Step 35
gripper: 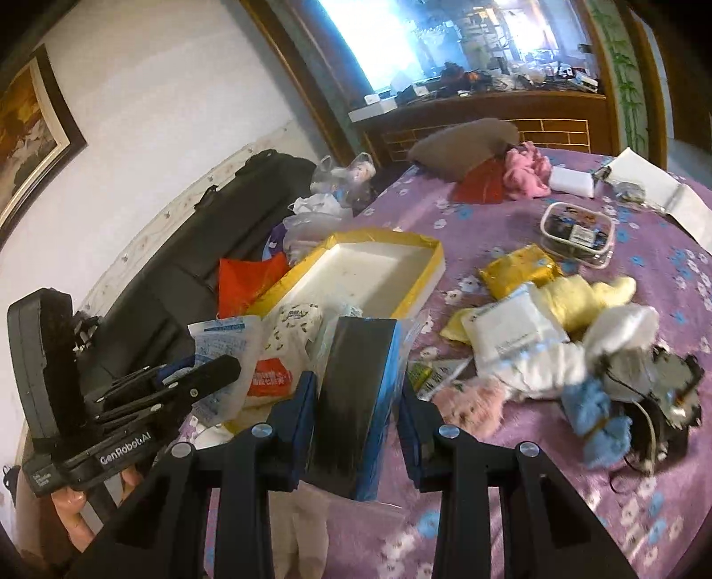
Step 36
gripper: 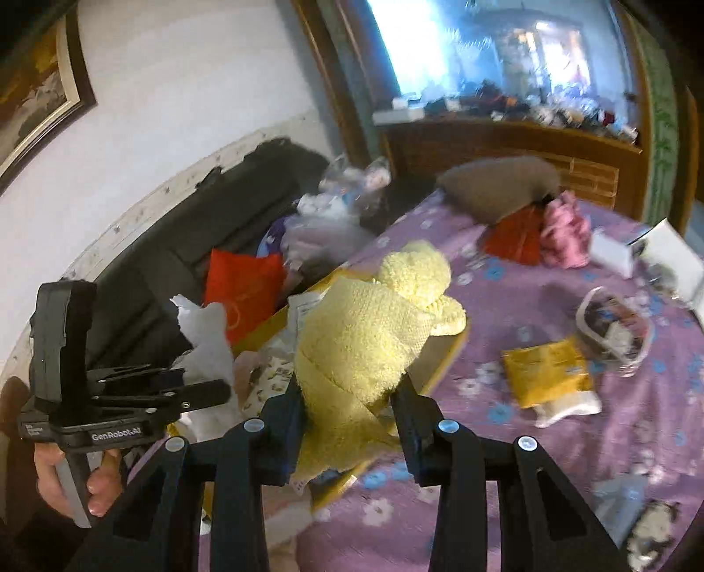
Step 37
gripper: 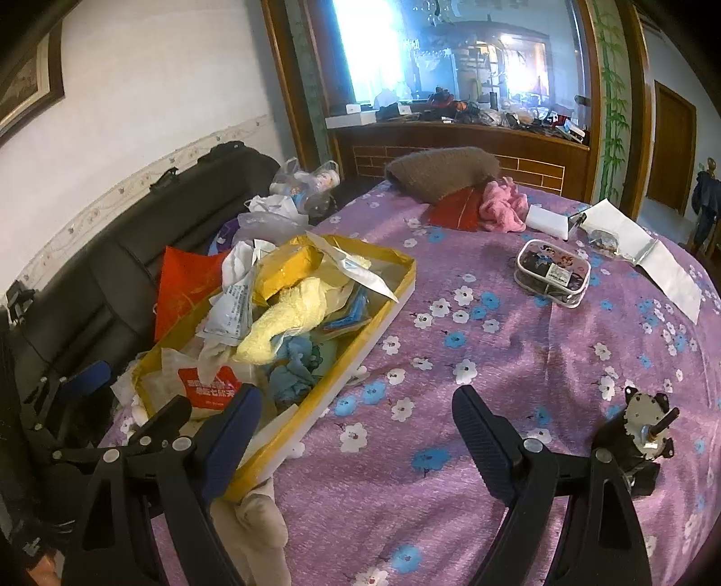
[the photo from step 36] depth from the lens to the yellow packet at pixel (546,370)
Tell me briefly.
7.2 inches or so.
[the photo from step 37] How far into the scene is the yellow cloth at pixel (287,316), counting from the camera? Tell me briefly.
Roughly 8.4 inches.
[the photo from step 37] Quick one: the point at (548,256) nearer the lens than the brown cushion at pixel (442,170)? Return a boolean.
True
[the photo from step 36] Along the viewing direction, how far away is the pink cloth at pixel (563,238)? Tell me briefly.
Somewhere near 11.2 inches.
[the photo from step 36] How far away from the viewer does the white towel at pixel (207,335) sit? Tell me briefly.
Estimated at 8.5 inches.
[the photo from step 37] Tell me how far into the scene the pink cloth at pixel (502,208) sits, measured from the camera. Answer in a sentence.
That's 15.1 inches.
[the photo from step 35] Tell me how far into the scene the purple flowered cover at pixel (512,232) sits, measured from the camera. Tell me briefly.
Maybe 12.2 inches.
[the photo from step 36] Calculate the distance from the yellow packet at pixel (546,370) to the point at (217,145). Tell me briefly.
~57.4 inches
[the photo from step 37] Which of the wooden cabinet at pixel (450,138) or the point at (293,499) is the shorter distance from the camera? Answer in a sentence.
That's the point at (293,499).
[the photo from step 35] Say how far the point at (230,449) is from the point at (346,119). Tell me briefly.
roughly 67.1 inches
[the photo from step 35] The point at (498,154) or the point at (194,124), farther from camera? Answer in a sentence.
I think the point at (194,124).
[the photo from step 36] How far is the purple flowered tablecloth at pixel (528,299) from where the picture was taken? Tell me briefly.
Approximately 10.7 inches.
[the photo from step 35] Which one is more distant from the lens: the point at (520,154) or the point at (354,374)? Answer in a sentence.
The farther one is the point at (520,154).
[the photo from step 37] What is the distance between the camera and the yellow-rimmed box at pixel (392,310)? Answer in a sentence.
It's roughly 10.7 inches from the lens.
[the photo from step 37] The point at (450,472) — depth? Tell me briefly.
6.7 inches from the camera.
